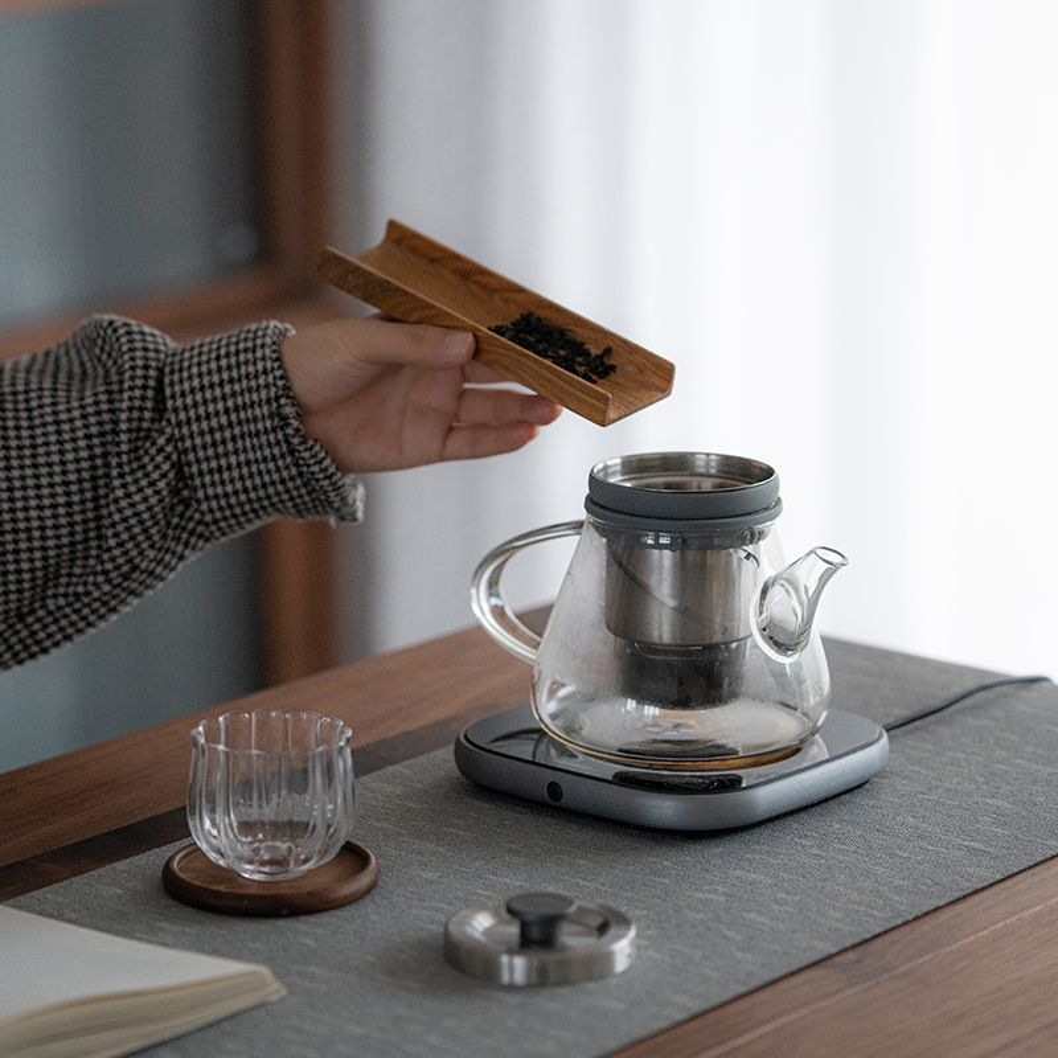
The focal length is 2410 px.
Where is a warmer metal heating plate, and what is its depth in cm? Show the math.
Pixel: (669, 791)
Opposite edges: (459, 767), (872, 775)
Size in pixels = √((872 - 459)² + (775 - 767)²) = 413 px
Real size ≈ 19.0 cm
Distance from the camera = focal length × real size / size in pixels = 2410 × 19.0 / 413 = 110.9 cm
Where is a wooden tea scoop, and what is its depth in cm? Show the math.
Pixel: (487, 306)
Opposite edges: (325, 247), (667, 396)
Size in pixels = √((667 - 325)² + (396 - 247)²) = 373 px
Real size ≈ 19.3 cm
Distance from the camera = focal length × real size / size in pixels = 2410 × 19.3 / 373 = 124.7 cm
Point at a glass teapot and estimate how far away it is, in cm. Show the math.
Pixel: (675, 619)
Opposite edges: (579, 521), (796, 749)
Size in pixels = √((796 - 579)² + (749 - 521)²) = 315 px
Real size ≈ 14.3 cm
Distance from the camera = focal length × real size / size in pixels = 2410 × 14.3 / 315 = 109.4 cm
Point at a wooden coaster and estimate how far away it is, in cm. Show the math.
Pixel: (275, 894)
Opposite edges: (164, 884), (376, 884)
Size in pixels = 376 - 164 = 212 px
Real size ≈ 9.0 cm
Distance from the camera = focal length × real size / size in pixels = 2410 × 9.0 / 212 = 102.3 cm
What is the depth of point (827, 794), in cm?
111.7
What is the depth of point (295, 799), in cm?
102.7
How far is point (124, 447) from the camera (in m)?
1.307
